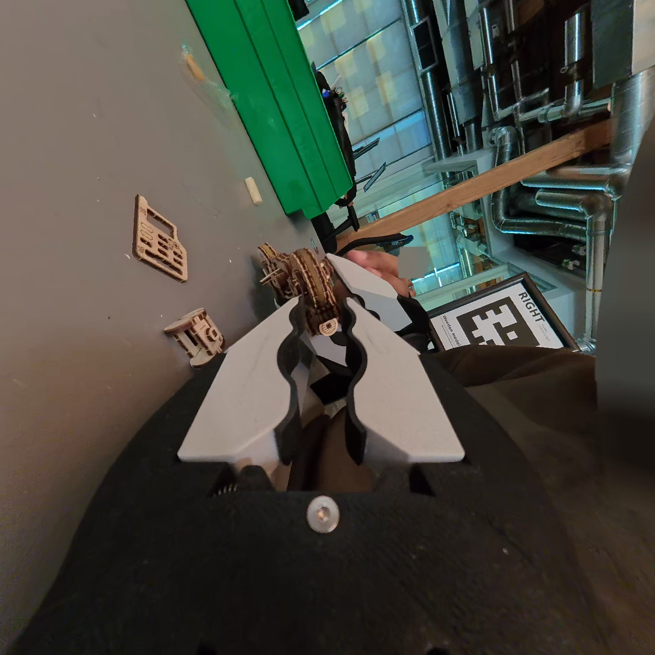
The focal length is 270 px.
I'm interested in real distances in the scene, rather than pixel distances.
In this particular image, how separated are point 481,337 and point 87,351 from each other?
0.840m

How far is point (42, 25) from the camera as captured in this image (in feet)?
0.394

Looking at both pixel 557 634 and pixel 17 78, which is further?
pixel 17 78

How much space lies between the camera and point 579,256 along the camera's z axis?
2.841 m

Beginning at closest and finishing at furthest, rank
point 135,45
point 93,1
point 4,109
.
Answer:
point 4,109
point 93,1
point 135,45

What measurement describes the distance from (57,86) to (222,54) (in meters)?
0.294

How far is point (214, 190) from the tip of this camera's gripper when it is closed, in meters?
0.146

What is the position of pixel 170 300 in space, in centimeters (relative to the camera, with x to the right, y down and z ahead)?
(-7.7, -1.3, 13.5)

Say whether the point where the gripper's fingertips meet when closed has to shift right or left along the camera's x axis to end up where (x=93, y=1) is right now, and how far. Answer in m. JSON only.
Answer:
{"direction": "left", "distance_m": 0.134}

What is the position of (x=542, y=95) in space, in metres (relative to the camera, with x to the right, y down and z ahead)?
(2.223, -2.399, 2.840)

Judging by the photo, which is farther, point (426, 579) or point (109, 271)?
point (109, 271)

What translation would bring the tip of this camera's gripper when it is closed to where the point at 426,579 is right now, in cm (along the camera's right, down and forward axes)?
(1.5, 5.4, -11.0)

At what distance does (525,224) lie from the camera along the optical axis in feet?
10.514

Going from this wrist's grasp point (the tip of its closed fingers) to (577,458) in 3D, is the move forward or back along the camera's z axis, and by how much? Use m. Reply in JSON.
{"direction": "forward", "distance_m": 0.073}

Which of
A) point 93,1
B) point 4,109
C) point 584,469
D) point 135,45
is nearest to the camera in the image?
point 4,109

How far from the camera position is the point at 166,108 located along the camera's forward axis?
0.192 m

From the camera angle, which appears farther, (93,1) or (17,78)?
(93,1)

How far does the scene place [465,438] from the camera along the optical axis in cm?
6.8

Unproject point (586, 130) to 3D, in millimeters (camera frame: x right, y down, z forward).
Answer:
(2102, -1599, 2230)

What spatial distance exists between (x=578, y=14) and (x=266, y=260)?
3.170 meters

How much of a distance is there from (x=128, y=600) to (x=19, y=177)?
0.417 ft

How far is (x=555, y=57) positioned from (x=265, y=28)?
13.617ft

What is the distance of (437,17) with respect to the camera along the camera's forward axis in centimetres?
422.6

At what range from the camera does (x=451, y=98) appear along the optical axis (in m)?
4.312

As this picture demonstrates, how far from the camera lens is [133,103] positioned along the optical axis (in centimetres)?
16.0

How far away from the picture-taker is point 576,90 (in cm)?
208.0

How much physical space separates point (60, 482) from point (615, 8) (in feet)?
10.039
